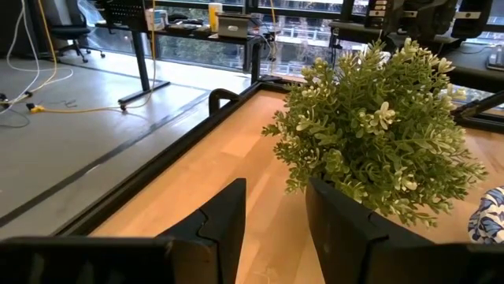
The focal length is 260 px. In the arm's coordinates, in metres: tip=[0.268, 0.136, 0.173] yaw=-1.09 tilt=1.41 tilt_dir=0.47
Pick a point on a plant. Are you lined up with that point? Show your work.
Plant: at (372, 136)
Going straight down, the gripper lands: below the image
Gap right in the image ≈ 0.084 m
Gap up in the image ≈ 0.092 m
Image right, in the arm's axes = (cos(yaw), sin(yaw)) = (cos(-1.09), sin(-1.09)) = (0.462, -0.887)
Image up, in the arm's axes = (-sin(yaw), cos(yaw)) = (0.887, 0.462)
Move = gap right × image right + gap up × image up = 0.084 × (0.462, -0.887) + 0.092 × (0.887, 0.462) = (0.120, -0.032) m
New position = tip + move = (0.268, 0.136) + (0.120, -0.032) = (0.388, 0.104) m
Length of the move = √(0.120² + (-0.032)²) = 0.124 m
Lined up (within 0.02 m)? 0.124 ≥ 0.02, so no
